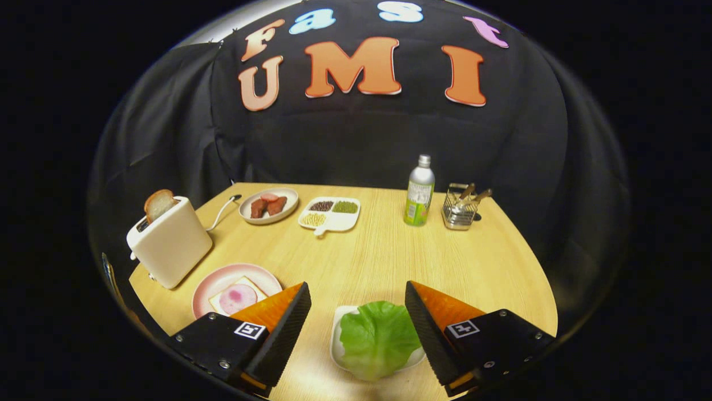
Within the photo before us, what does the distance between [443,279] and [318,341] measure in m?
0.245

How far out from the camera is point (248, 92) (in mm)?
688

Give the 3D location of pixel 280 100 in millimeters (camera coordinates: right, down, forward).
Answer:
(-337, -513, 675)

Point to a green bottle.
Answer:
(420, 191)

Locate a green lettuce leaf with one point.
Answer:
(379, 338)

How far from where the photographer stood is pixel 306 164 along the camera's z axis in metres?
0.820

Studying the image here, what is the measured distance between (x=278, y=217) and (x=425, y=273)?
40.1 cm

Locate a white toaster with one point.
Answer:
(170, 243)

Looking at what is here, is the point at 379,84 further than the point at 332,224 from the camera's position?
Yes

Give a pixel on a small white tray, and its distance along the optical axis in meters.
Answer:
(337,344), 0.182 meters

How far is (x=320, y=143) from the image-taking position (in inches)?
29.06

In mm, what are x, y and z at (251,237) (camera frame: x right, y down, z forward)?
(-271, 106, 425)

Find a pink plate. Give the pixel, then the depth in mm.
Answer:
(217,281), 262 mm

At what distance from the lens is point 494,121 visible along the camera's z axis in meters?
0.468

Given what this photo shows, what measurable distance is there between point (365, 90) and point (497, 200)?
2.336 ft

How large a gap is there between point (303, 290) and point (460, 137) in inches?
26.74

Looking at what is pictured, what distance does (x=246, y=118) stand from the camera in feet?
2.606

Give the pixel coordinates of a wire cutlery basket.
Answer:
(460, 208)

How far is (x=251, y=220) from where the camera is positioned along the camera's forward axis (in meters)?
0.466

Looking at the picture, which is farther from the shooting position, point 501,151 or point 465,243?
point 501,151

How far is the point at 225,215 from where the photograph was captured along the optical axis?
52.8 centimetres

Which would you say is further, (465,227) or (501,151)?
(501,151)

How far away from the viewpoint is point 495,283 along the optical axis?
0.249 meters
